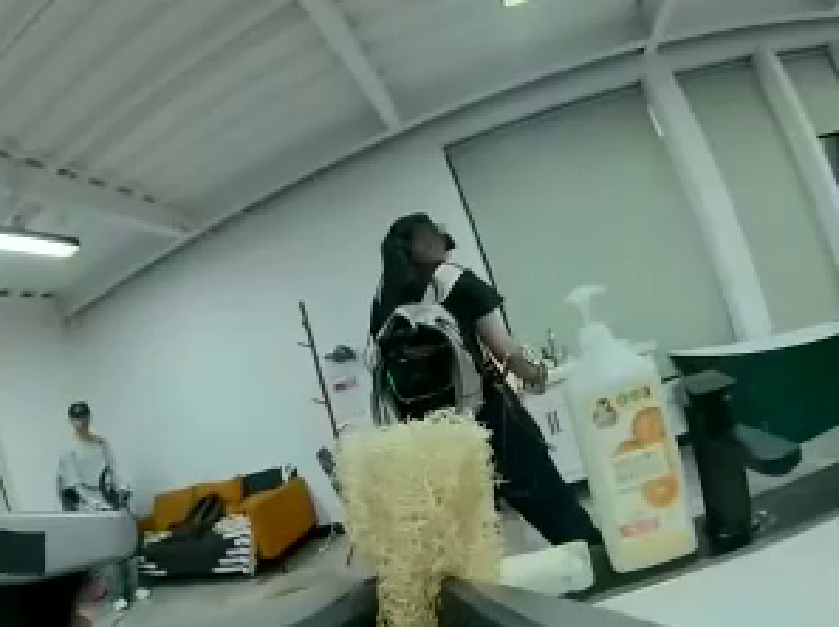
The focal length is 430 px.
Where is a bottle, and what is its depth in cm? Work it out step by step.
Position in the image: (620, 402)
Edge pixels: (578, 435), (664, 414)
Size in pixels = sqrt((664 - 578)^2 + (435 - 414)^2) = 89 px
Actual size ≈ 9.0 cm
Depth = focal length * actual size / size in pixels = 430 * 9.0 / 89 = 43.5 cm
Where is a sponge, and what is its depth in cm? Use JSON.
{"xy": [416, 487], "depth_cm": 10.2}
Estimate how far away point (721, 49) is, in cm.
238.9
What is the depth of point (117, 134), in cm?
209.1
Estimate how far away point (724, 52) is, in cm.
238.8
